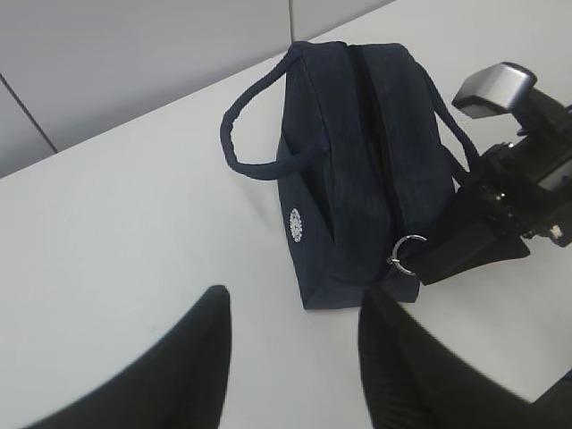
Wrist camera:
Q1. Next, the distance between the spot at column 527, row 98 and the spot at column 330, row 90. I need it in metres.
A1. 0.138

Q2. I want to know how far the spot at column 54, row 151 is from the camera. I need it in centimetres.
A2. 64.0

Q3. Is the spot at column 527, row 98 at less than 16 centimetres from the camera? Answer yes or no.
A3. no

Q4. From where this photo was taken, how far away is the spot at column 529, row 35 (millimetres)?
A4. 662

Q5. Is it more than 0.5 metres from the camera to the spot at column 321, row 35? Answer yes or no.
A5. yes

